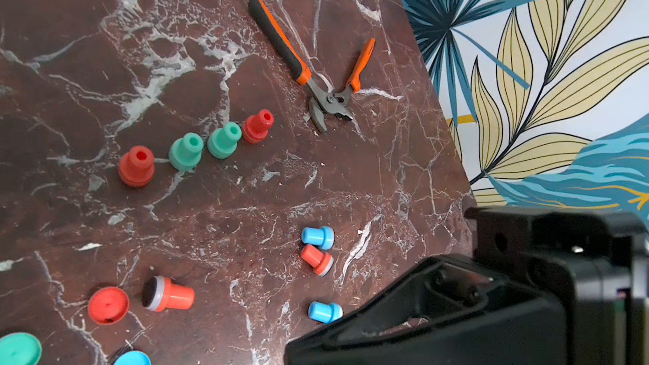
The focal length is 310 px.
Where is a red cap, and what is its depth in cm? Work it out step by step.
Pixel: (138, 162)
Opposite edges: (136, 146), (136, 187)
Apparent size = 187 - 146 = 41 px
Physical size: about 3.5 cm
Depth = focal length * physical size / apparent size = 310 * 3.5 / 41 = 26.5 cm
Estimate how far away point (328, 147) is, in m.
0.434
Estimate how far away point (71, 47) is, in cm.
27.0
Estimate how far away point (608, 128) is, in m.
0.534
